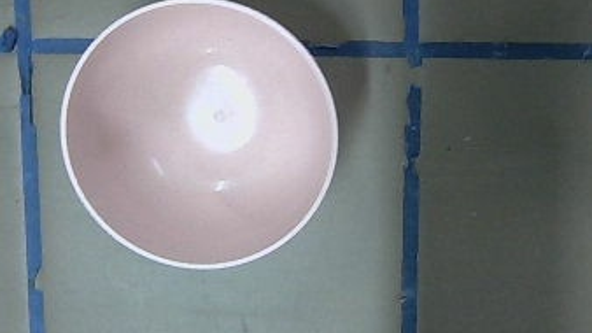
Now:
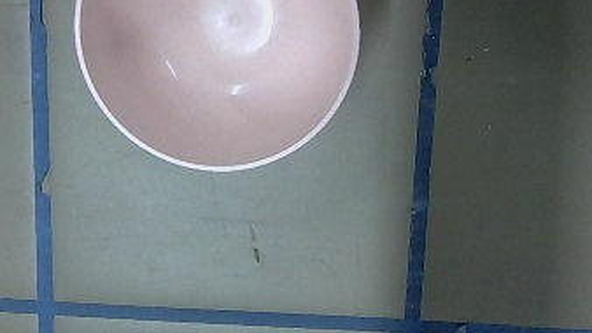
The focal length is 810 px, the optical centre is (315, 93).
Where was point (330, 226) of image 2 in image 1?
[320, 317]
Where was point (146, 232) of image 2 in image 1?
[138, 326]
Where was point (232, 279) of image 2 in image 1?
out of view
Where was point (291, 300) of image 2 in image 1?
out of view
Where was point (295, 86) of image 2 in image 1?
[279, 181]
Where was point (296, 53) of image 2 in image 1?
[280, 148]
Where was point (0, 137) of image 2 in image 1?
out of view
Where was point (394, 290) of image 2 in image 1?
out of view
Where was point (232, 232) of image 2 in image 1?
[222, 324]
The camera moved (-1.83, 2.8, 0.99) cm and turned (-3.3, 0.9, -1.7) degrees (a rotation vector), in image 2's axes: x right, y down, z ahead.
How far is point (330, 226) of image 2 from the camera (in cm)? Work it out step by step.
Match in image 1: (320, 317)
Lens distortion: small
With the camera's turn undone = (320, 317) rotated by (3.3, -0.9, 1.7) degrees = (301, 267)
Disparity in y = 267 - 226 = 41 px
Pixels from centre = 267 - 93 = 174 px
Depth = (focal length * move down - pixels from centre * move ahead) / disparity = (810 * 2.8 - 174 * 0.99) / 41 = (2268 - 172.26) / 41 = 2095.74 / 41 = 51.1 cm
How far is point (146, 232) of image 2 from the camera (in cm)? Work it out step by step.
Match in image 1: (138, 326)
Lens distortion: small
With the camera's turn undone = (138, 326) rotated by (3.3, -0.9, 1.7) degrees = (121, 272)
Disparity in y = 272 - 232 = 40 px
Pixels from centre = 272 - 93 = 179 px
Depth = (focal length * move down - pixels from centre * move ahead) / disparity = (810 * 2.8 - 179 * 0.99) / 40 = (2268 - 177.21) / 40 = 2090.79 / 40 = 52.3 cm
